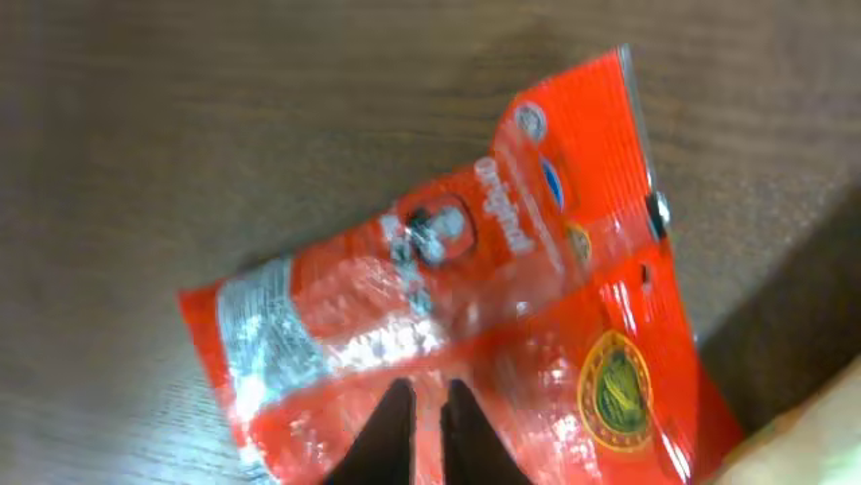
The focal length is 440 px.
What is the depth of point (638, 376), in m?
0.114
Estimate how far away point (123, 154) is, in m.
0.192
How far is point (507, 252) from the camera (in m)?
0.115
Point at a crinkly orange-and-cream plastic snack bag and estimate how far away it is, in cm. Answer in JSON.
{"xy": [498, 287], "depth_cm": 11.6}
